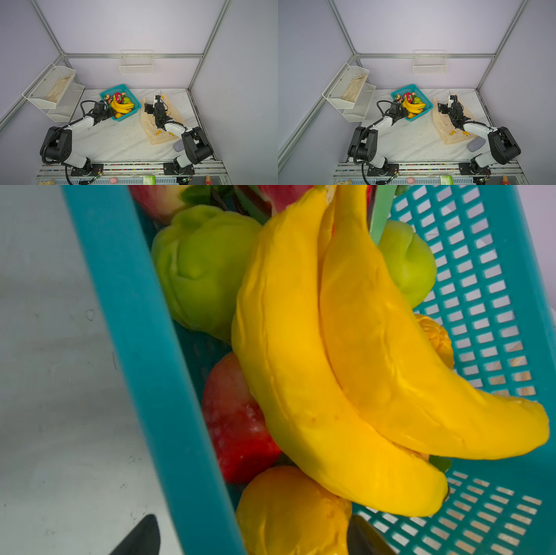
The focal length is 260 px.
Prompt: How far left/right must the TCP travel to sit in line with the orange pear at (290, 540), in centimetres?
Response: right by 1.6cm

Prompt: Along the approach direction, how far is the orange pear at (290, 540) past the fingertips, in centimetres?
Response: 1.2cm

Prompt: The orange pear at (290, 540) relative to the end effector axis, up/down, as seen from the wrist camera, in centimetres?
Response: down by 2.2cm

